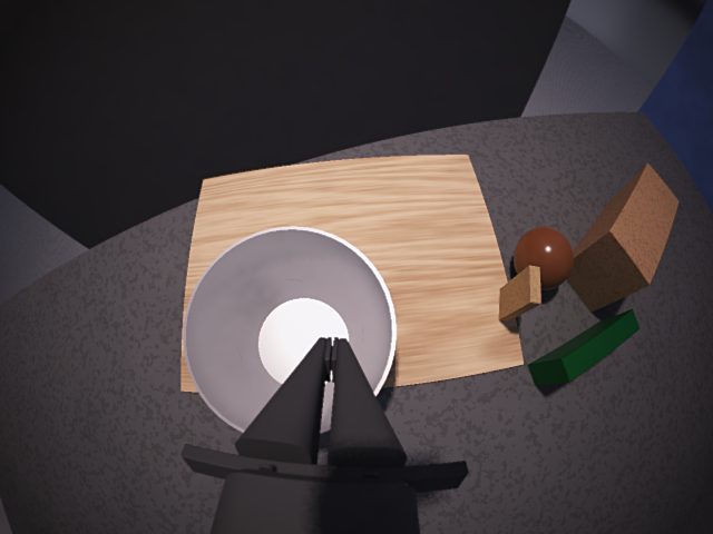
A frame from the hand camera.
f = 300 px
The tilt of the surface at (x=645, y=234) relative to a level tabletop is 0 degrees.
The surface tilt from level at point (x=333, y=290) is 55 degrees.
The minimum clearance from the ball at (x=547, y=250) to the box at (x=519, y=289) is 0.7 centimeters.
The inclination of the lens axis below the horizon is 68 degrees.
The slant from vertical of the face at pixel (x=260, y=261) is 18 degrees.
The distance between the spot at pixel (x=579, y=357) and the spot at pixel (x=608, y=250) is 9.2 centimeters.
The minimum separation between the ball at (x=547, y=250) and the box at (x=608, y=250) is 0.7 centimeters.
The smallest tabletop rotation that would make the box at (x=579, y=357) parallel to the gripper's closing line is 19 degrees.
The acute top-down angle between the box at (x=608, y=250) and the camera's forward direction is 56 degrees.
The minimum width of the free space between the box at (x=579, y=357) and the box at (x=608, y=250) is 1.3 centimeters.
